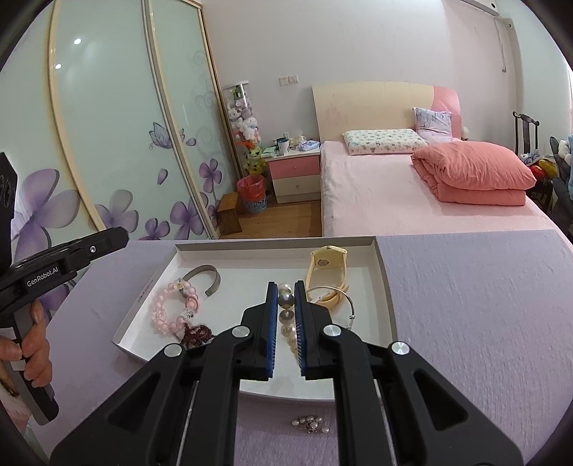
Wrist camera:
<question>Give the depth of point column 204, row 197 relative to the camera. Report lengths in centimeters. Roughly is fine. Return JSON.</question>
<answer>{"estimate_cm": 162}</answer>
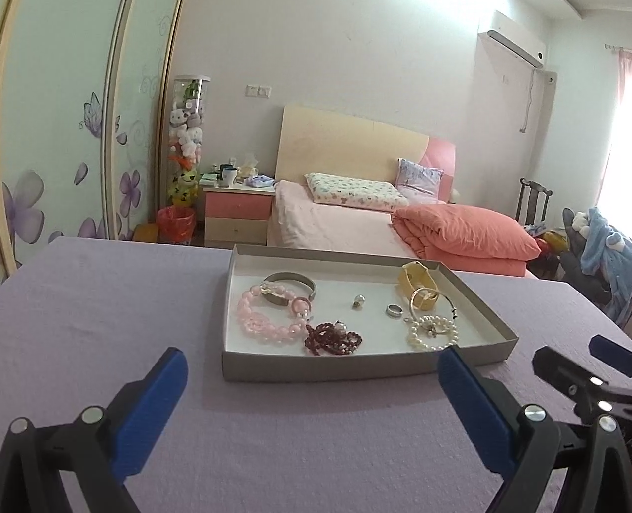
<question>Give the depth of point column 210, row 387 relative to the camera. Report lengths in centimeters. Roughly is fine. Return JSON.</question>
<answer>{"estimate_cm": 22}</answer>
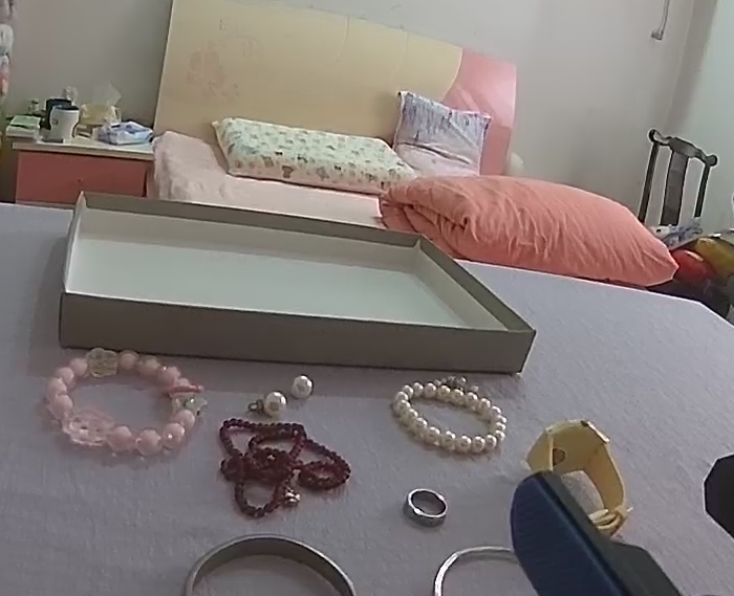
<question>Give the depth of point column 675, row 64 relative to the camera. Report lengths in centimeters. Roughly is fine. Return JSON.</question>
<answer>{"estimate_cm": 309}</answer>
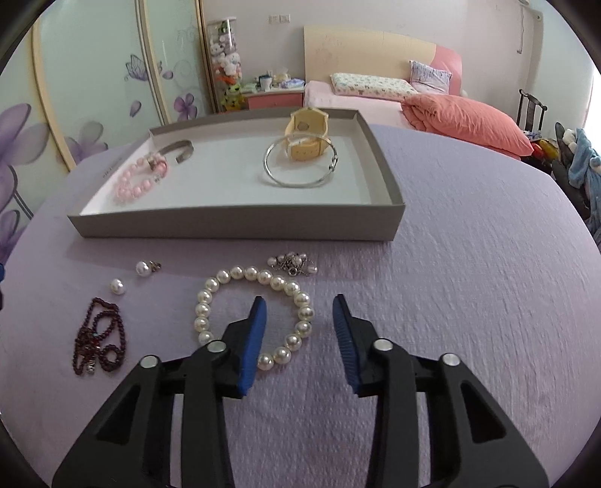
<question>Give the depth of point column 296, row 287 relative to the camera. Report lengths in centimeters. Roughly is fine. Return JSON.</question>
<answer>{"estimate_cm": 14}</answer>
